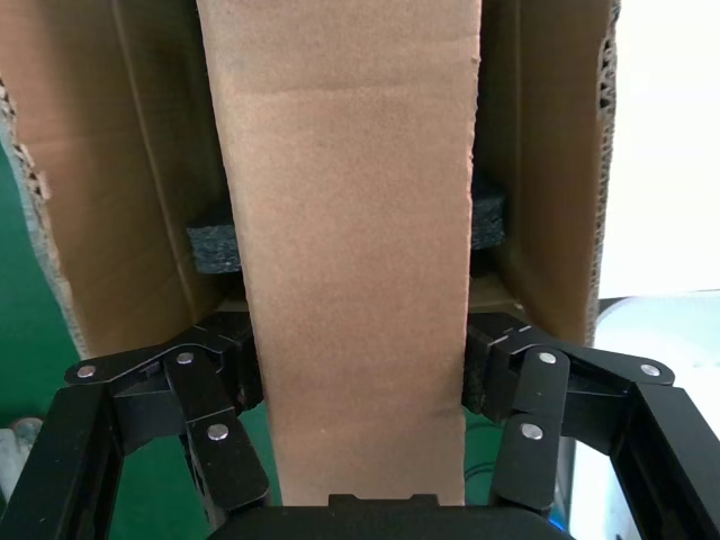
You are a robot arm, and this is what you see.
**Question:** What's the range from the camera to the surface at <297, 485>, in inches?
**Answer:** Close to 5.6 in.

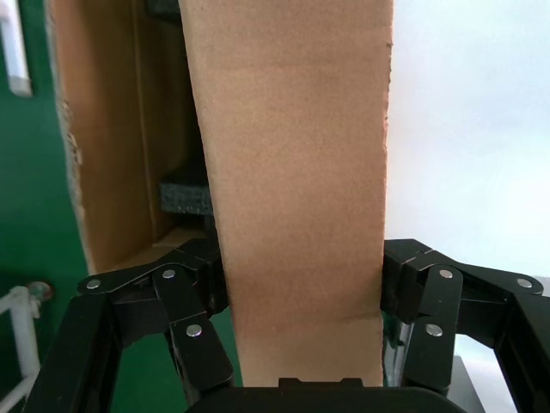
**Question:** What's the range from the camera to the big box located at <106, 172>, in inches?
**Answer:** Close to 17.3 in.

